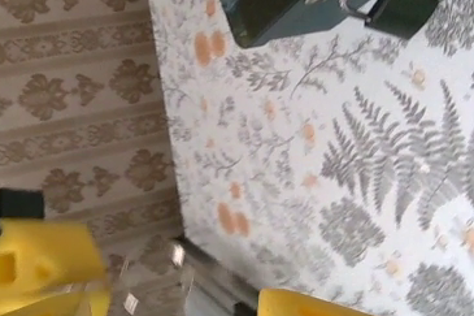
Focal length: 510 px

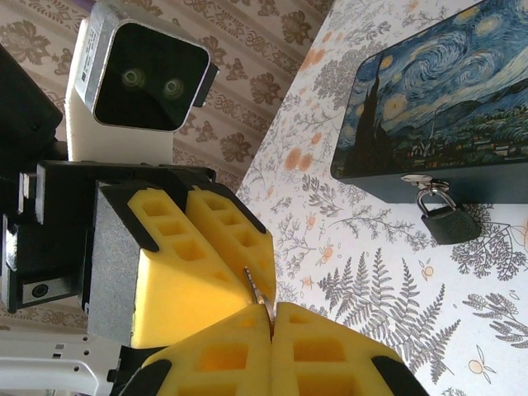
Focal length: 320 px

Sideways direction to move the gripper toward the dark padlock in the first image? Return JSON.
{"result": "right"}
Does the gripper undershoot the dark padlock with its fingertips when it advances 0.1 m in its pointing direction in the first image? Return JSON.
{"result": true}
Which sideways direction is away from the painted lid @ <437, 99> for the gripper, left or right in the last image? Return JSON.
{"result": "left"}
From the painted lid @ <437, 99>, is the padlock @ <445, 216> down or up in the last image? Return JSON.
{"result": "down"}
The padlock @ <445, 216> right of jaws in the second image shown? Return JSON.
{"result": true}
